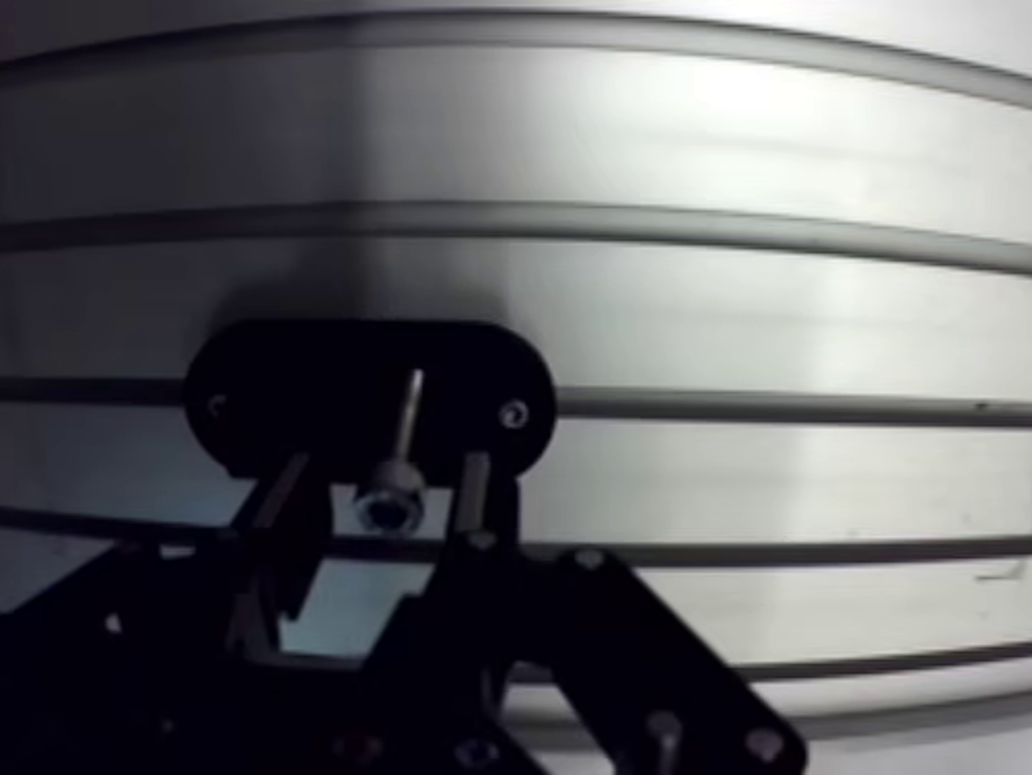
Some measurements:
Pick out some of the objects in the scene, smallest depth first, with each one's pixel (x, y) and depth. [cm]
silver metal bolt: [390, 503]; 17.2 cm
black oval plate: [256, 394]; 20.6 cm
silver metal bolt: [513, 415]; 20.9 cm

